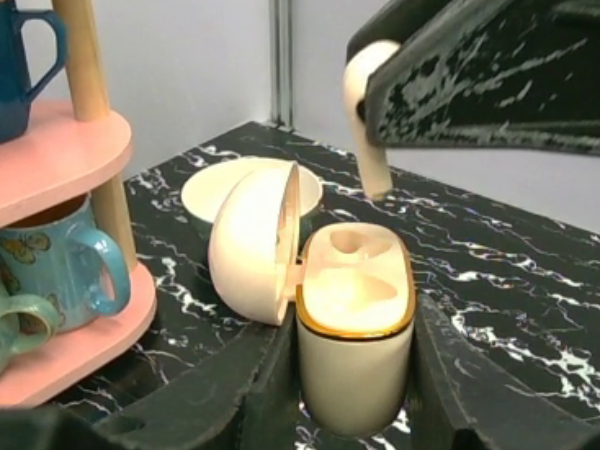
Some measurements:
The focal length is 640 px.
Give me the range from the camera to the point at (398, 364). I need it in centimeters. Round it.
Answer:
The camera is 12 cm from the point at (398, 364).
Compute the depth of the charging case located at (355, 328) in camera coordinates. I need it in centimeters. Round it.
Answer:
Somewhere near 11 cm.
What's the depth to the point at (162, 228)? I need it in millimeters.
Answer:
Roughly 788 mm from the viewpoint.
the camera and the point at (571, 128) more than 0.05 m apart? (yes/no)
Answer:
yes
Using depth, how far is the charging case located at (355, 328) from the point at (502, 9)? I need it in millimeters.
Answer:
About 59 mm.
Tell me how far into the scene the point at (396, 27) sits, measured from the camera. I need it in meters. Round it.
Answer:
That's 0.12 m.
